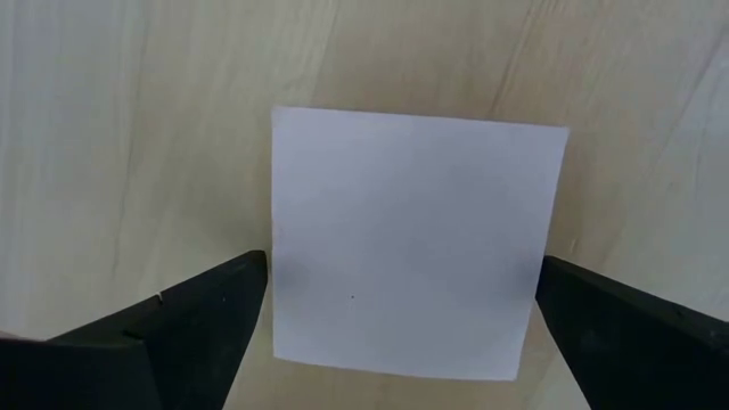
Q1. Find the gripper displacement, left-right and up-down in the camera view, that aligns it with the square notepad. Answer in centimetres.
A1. 0.2 cm right, 1.1 cm up

